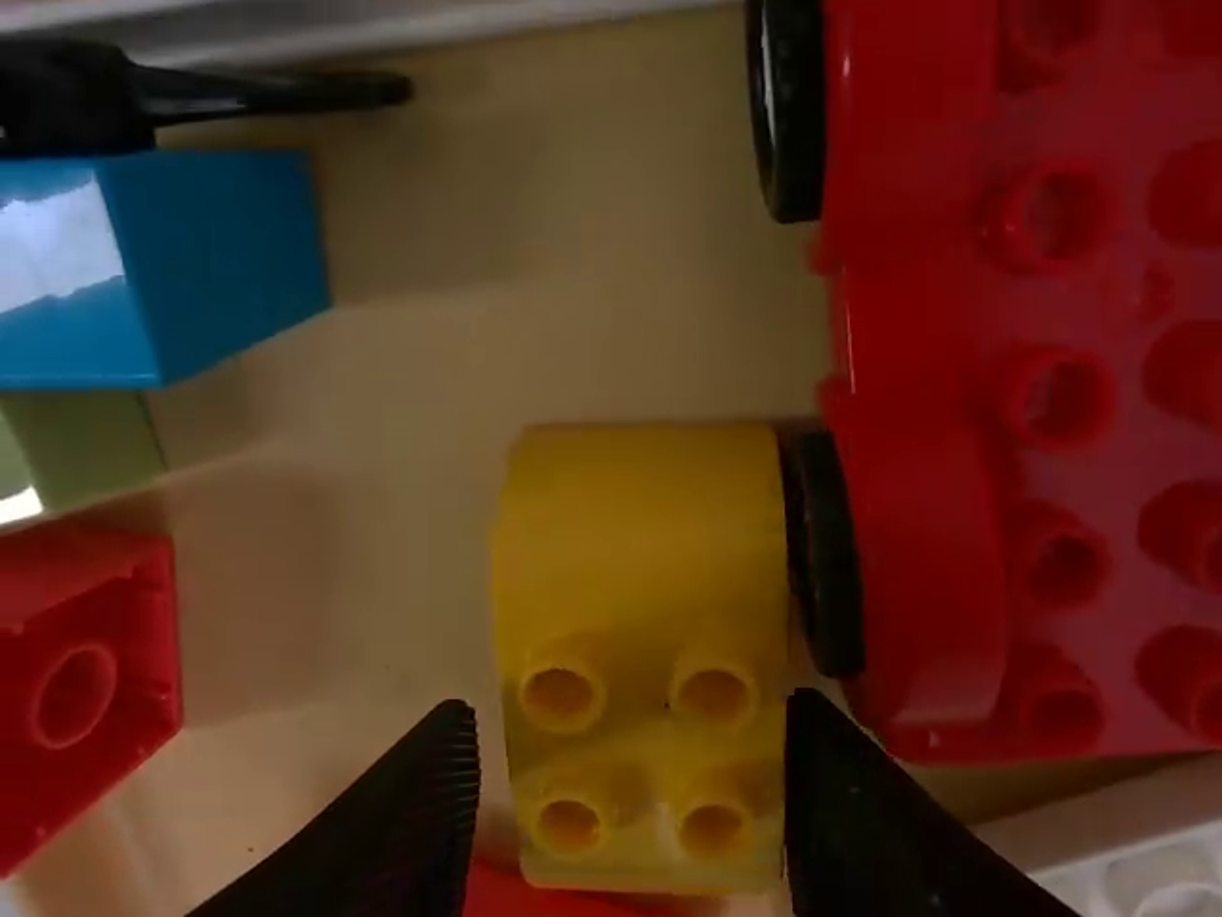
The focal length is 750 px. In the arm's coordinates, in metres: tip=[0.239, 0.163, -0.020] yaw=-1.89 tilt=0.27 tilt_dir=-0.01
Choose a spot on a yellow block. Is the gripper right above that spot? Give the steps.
Yellow block: pixel (638, 575)
Where the gripper would land: (631, 736)
Error right in the image ≈ 0.002 m
Error up in the image ≈ 0.026 m
Image right, in the arm's axes = (cos(yaw), sin(yaw)) = (cos(-1.89), sin(-1.89)) = (-0.314, -0.949)
Image up, in the arm's axes = (-sin(yaw), cos(yaw)) = (0.949, -0.314)
Move = error right · image right + error up · image up = 0.002 · (-0.314, -0.949) + 0.026 · (0.949, -0.314) = (0.024, -0.010) m
New position = tip + move = (0.239, 0.163) + (0.024, -0.010) = (0.263, 0.153) m
Length of the move = √(0.024² + (-0.010)²) = 0.026 m
Lined up (within 0.02 m)? 0.026 ≥ 0.02, so no
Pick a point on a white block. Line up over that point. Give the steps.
White block: pixel (1146, 870)
Where the gripper would land: (631, 736)
Error right in the image ≈ 0.063 m
Error up in the image ≈ -0.013 m
Image right, in the arm's axes = (cos(yaw), sin(yaw)) = (cos(-1.89), sin(-1.89)) = (-0.314, -0.949)
Image up, in the arm's axes = (-sin(yaw), cos(yaw)) = (0.949, -0.314)
Move = error right · image right + error up · image up = 0.063 · (-0.314, -0.949) + (-0.013) · (0.949, -0.314) = (-0.032, -0.056) m
New position = tip + move = (0.239, 0.163) + (-0.032, -0.056) = (0.207, 0.107) m
Length of the move = √((-0.032)² + (-0.056)²) = 0.064 m
Lined up before the move (within 0.02 m)? 0.064 ≥ 0.02, so no
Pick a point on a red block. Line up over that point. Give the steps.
Red block: pixel (75, 690)
Where the gripper would land: (631, 736)
Error right in the image ≈ -0.074 m
Error up in the image ≈ 0.004 m
Image right, in the arm's axes = (cos(yaw), sin(yaw)) = (cos(-1.89), sin(-1.89)) = (-0.314, -0.949)
Image up, in the arm's axes = (-sin(yaw), cos(yaw)) = (0.949, -0.314)
Move = error right · image right + error up · image up = -0.074 · (-0.314, -0.949) + 0.004 · (0.949, -0.314) = (0.027, 0.069) m
New position = tip + move = (0.239, 0.163) + (0.027, 0.069) = (0.266, 0.232) m
Length of the move = √(0.027² + 0.069²) = 0.074 m
Lined up before the move (within 0.02 m)? 0.074 ≥ 0.02, so no
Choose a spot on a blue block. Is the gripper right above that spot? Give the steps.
Blue block: pixel (218, 260)
Where the gripper would land: (631, 736)
Error right in the image ≈ -0.040 m
Error up in the image ≈ 0.058 m
Image right, in the arm's axes = (cos(yaw), sin(yaw)) = (cos(-1.89), sin(-1.89)) = (-0.314, -0.949)
Image up, in the arm's axes = (-sin(yaw), cos(yaw)) = (0.949, -0.314)
Move = error right · image right + error up · image up = -0.040 · (-0.314, -0.949) + 0.058 · (0.949, -0.314) = (0.068, 0.020) m
New position = tip + move = (0.239, 0.163) + (0.068, 0.020) = (0.307, 0.183) m
Length of the move = √(0.068² + 0.020²) = 0.071 m
Lined up (within 0.02 m)? 0.071 ≥ 0.02, so no
